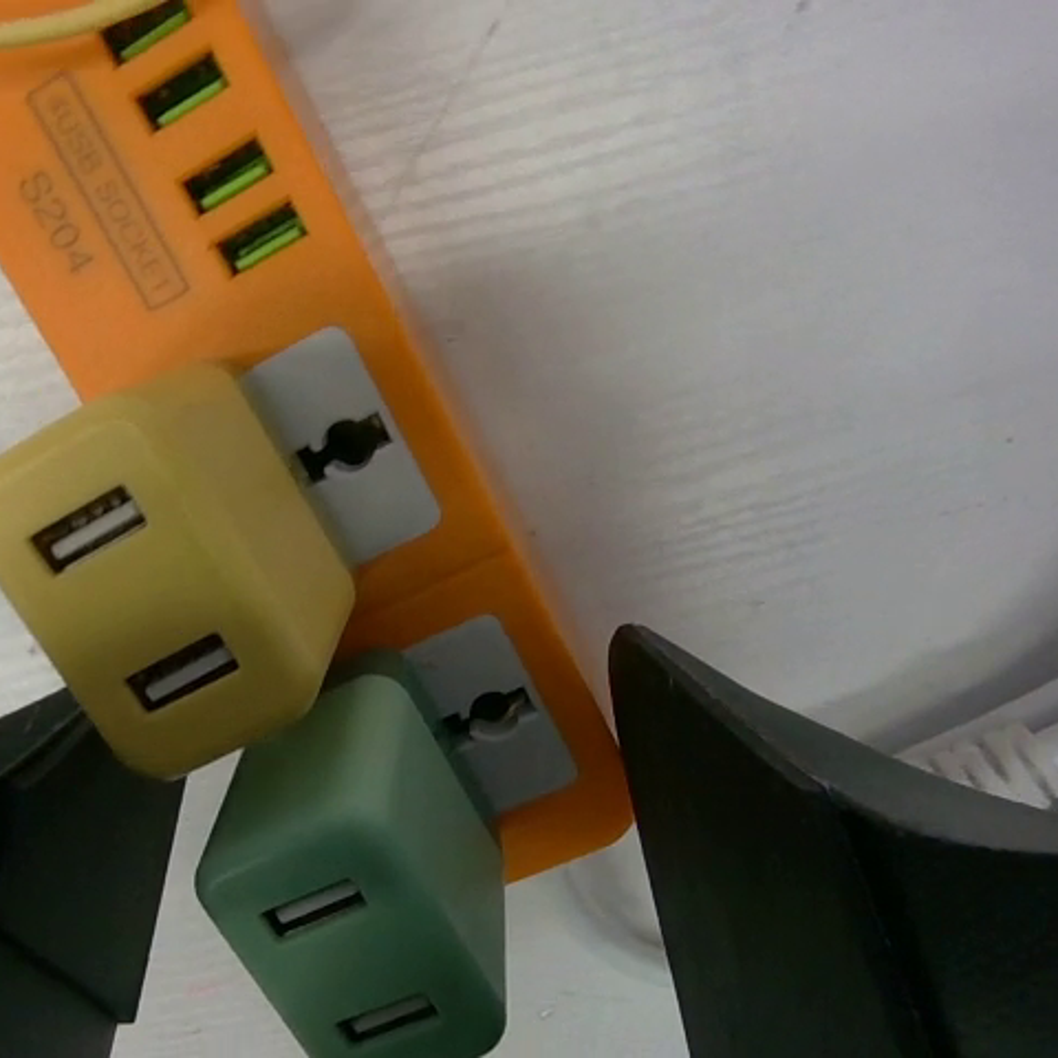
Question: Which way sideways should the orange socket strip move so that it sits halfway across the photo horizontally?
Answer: right

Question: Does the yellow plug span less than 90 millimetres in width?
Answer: yes

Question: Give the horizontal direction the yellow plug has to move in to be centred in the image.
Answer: right

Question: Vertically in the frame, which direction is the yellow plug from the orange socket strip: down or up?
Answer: down

